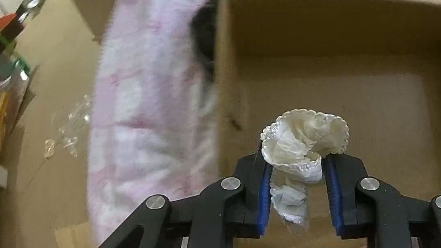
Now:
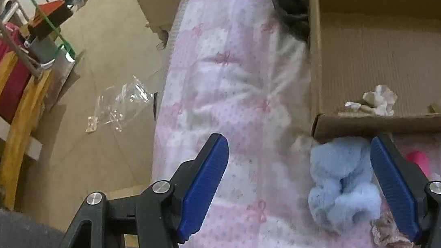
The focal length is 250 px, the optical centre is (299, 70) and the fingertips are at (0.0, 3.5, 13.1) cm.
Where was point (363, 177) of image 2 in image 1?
out of view
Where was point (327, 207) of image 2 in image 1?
out of view
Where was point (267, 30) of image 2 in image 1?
[188, 80]
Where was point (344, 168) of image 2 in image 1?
out of view
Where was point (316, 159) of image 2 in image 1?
out of view
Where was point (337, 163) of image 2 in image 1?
out of view
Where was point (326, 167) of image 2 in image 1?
out of view
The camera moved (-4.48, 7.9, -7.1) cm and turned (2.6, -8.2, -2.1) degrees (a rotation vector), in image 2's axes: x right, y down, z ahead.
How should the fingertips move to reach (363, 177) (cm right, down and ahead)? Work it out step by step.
Same point in image 1: out of view, so can't triangulate
Depth by eye: about 20.2 cm
Right of the camera: about 5.7 cm
Down from the camera: about 9.5 cm
Offset = (right, down, depth) - fingertips = (5.7, 9.5, 20.2) - (0.0, 3.5, 13.1) = (5.7, 6.0, 7.1) cm
Between the fingers? no
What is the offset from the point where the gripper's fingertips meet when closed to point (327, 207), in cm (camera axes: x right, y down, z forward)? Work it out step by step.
Same point in image 1: out of view, so can't triangulate
Depth by eye: about 19.1 cm
Right of the camera: about 2.4 cm
Down from the camera: about 11.8 cm
Offset = (right, down, depth) - fingertips = (2.4, 11.8, 19.1) - (0.0, 3.5, 13.1) = (2.4, 8.3, 6.0) cm
Between the fingers? no
